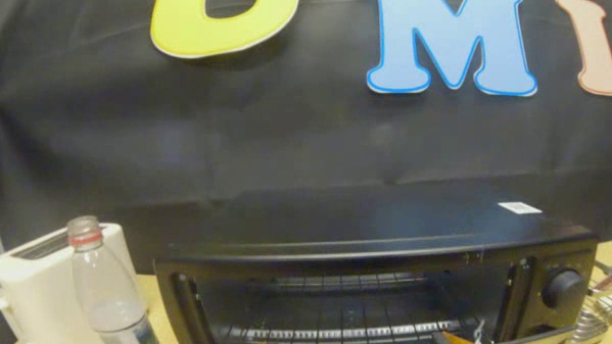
estimated depth of the plastic bottle near (113,307): 23 cm
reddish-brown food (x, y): Reddish-brown food not visible
the spot at pixel (344,12) observed depth: 54 cm
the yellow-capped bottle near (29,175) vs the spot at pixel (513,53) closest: Not in frame
black electric oven position in the image: (383,234)
